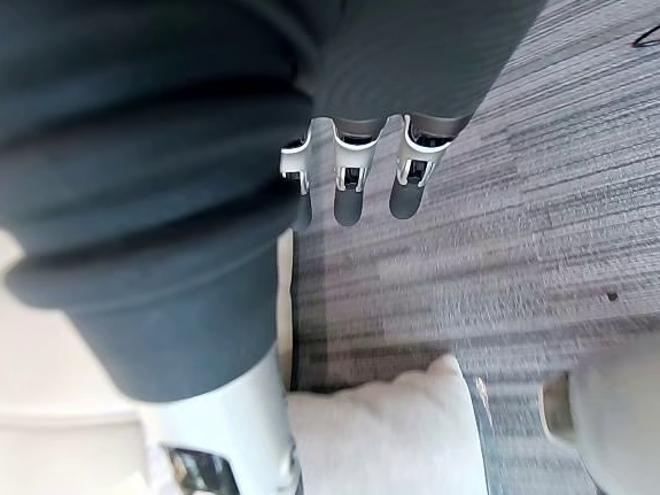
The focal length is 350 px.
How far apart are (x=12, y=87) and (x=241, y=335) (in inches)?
1.91

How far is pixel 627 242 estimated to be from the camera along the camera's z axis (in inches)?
16.34

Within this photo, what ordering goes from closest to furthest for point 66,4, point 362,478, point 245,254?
point 66,4, point 245,254, point 362,478

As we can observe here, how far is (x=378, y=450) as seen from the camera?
357 mm

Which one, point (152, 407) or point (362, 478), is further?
point (362, 478)

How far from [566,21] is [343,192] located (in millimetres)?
574

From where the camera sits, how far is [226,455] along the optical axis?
7.2cm

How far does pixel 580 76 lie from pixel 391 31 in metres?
0.57

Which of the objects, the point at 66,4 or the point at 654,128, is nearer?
the point at 66,4

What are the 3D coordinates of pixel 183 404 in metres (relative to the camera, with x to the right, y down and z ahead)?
(-0.028, 0.030, 0.065)

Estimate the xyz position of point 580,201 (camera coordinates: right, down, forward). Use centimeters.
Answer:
(32.3, -5.9, 45.1)

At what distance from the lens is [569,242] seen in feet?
1.47

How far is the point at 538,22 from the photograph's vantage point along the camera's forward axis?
0.54 meters

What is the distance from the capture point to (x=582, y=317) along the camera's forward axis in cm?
42.1

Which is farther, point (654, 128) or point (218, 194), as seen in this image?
point (654, 128)

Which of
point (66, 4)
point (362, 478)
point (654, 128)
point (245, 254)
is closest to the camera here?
point (66, 4)

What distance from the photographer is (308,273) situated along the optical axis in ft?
2.19

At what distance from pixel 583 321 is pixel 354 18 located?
48.6cm

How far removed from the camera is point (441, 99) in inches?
3.53

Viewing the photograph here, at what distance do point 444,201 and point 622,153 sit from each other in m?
0.22

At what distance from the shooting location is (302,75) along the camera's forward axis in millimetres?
63

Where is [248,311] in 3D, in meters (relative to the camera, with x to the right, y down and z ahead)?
(-0.015, 0.012, 0.065)
